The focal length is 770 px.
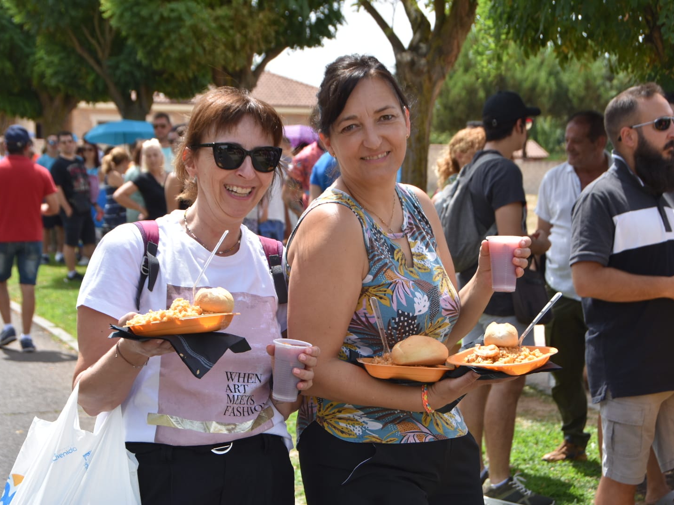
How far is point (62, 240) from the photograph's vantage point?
1575 cm

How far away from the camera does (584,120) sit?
5.48m

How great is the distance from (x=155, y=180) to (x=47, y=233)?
8.91 m

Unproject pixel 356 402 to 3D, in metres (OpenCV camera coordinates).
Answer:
(0.06, 0.44, 2.26)

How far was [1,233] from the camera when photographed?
27.6ft

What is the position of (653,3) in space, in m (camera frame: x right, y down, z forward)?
(1.92, -1.51, 4.67)

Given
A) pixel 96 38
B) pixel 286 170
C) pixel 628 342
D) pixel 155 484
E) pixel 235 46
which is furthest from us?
pixel 96 38

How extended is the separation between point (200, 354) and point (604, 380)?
2171 mm

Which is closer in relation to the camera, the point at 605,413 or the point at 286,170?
the point at 286,170

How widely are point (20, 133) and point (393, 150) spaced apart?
729 cm

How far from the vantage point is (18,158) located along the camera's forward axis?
8.71 meters

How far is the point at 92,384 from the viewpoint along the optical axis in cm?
216

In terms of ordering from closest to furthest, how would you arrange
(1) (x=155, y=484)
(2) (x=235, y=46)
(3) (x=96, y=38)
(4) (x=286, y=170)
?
1. (1) (x=155, y=484)
2. (4) (x=286, y=170)
3. (2) (x=235, y=46)
4. (3) (x=96, y=38)

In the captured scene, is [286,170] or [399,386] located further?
[286,170]

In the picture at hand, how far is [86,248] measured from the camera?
45.7 feet

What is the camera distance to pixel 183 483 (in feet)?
7.28

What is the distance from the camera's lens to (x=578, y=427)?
518 cm

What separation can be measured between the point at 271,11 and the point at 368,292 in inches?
654

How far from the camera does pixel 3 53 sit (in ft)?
94.2

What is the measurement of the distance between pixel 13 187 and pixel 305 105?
43.7 m

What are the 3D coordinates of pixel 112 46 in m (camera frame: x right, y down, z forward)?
(-7.03, -6.46, 23.87)

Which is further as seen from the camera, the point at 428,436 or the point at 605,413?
the point at 605,413

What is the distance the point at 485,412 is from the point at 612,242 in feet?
5.12
